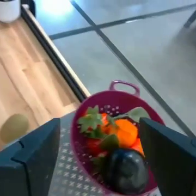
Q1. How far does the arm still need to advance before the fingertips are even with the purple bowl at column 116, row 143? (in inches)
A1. 4 inches

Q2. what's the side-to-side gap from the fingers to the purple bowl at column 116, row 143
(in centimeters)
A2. right by 3 centimeters

